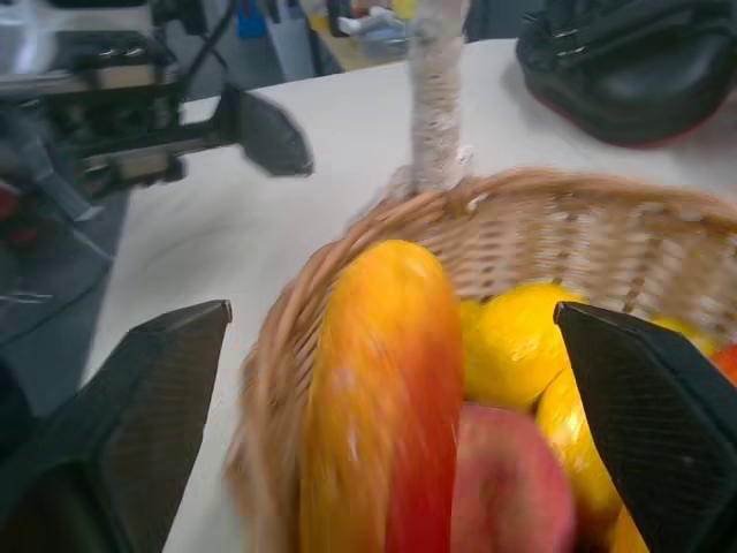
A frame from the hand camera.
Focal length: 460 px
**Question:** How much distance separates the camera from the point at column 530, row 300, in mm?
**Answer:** 195

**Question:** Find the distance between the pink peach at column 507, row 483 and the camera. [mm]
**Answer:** 150

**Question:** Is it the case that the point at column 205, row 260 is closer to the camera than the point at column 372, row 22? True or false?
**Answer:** True.

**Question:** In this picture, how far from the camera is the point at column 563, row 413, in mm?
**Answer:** 172

